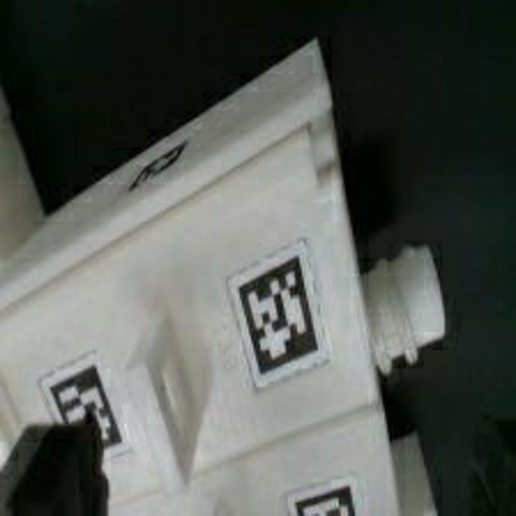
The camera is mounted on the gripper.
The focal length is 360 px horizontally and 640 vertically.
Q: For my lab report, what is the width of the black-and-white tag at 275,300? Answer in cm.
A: 2.4 centimetres
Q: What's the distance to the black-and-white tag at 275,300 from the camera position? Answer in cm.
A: 11.1 centimetres
